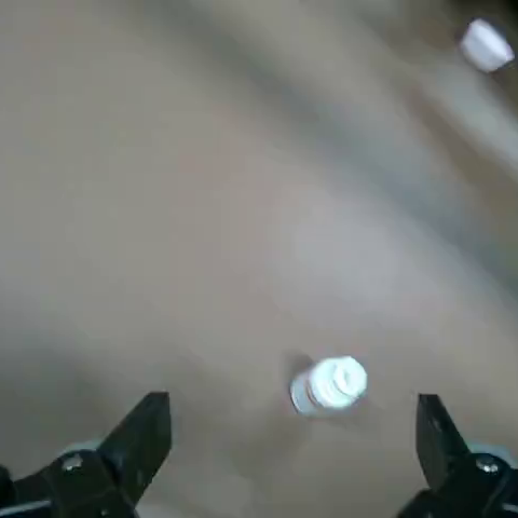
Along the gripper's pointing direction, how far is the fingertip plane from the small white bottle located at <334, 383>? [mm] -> 119 millimetres
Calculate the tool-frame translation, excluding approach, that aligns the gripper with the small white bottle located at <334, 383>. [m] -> right by 0.017 metres and down by 0.044 metres
